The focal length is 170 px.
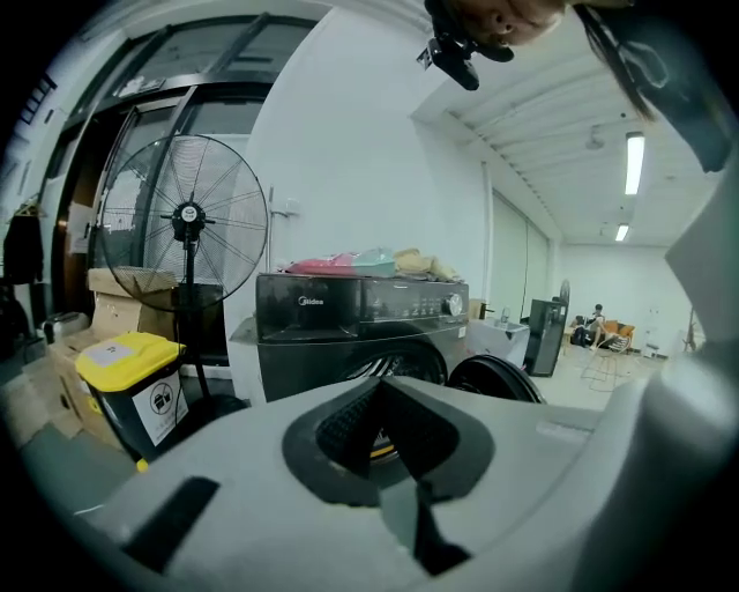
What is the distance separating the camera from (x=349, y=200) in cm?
105.0

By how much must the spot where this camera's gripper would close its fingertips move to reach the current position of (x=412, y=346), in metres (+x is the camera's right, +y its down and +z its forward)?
(0.090, 0.082, 0.316)

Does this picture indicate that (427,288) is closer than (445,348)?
Yes

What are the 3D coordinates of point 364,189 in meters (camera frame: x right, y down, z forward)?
(-0.068, -0.708, 1.081)

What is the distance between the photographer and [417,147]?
1.215 metres

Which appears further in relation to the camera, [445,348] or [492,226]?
[492,226]

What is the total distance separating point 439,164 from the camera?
1333 millimetres

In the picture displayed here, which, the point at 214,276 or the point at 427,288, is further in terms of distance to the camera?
the point at 214,276

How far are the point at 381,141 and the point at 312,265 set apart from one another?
1323 millimetres

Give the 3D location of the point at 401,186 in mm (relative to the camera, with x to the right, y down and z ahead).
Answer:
(204, -809, 1196)

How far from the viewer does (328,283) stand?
1.081 ft

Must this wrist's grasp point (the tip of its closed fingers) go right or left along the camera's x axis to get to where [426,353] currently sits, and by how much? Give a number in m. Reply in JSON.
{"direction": "right", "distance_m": 0.136}

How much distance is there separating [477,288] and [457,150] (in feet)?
4.897

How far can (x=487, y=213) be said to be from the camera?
168.1 cm

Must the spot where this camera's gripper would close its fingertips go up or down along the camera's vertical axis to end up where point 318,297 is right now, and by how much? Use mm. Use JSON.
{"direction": "up", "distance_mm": 45}

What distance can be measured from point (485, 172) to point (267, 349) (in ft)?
8.439

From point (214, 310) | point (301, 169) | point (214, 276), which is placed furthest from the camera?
point (214, 310)

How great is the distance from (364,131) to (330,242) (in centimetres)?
90.3

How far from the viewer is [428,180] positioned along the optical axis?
129.7 cm

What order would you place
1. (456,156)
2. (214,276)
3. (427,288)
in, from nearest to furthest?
(427,288), (214,276), (456,156)

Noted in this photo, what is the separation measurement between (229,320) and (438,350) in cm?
104.8

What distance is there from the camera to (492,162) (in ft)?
5.345

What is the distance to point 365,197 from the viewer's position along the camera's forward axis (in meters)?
1.092

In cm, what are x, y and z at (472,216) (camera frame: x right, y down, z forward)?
(102.3, -79.4, 158.8)

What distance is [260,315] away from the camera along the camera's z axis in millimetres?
288

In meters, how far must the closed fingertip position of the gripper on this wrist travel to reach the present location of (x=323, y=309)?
0.244

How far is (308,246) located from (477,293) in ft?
5.564
